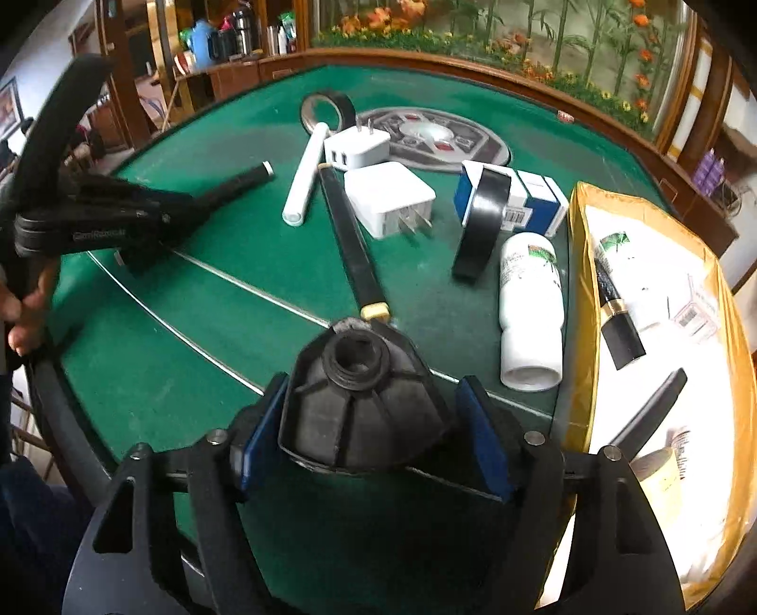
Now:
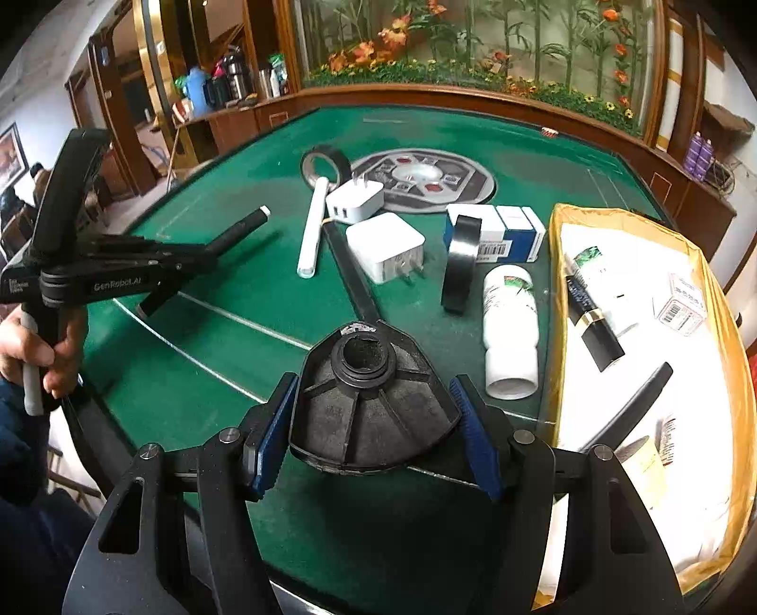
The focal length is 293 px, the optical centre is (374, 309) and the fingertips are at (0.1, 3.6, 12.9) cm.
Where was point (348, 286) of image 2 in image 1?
[340, 239]
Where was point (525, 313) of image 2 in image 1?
[552, 290]
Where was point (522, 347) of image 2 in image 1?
[545, 330]
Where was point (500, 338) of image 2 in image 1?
[521, 317]
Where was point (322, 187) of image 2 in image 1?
[321, 131]
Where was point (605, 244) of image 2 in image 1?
[628, 232]
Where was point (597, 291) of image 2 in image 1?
[621, 279]
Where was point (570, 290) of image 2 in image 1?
[593, 274]
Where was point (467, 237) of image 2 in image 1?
[495, 190]
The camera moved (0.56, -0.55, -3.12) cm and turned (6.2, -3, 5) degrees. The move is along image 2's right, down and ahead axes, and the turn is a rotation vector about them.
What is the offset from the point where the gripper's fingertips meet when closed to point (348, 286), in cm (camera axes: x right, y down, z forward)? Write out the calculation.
Match in image 1: (340, 239)
Lens distortion: too large to triangulate
Depth by eye ≈ 20.0 cm
Right of the camera = (x − centre x) × depth / focal length = (348 − 374) × 20.0 / 293 = -1.8 cm
Down from the camera = (y − centre y) × depth / focal length = (286 − 309) × 20.0 / 293 = -1.6 cm
Offset = (right, down, depth) − fingertips = (-1.8, -1.6, 20.0) − (0.1, 3.6, 12.9) = (-1.9, -5.2, 7.1) cm
Between the fingers? no
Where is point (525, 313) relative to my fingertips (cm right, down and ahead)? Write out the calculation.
Match in image 1: (552, 290)
Lens distortion: too large to triangulate
Depth by eye ≈ 14.9 cm
Right of the camera ≈ 8.5 cm
Down from the camera ≈ 0.2 cm
Offset = (right, down, depth) − fingertips = (8.5, 0.2, 14.9) − (0.1, 3.6, 12.9) = (8.4, -3.4, 2.0) cm
Between the fingers? no
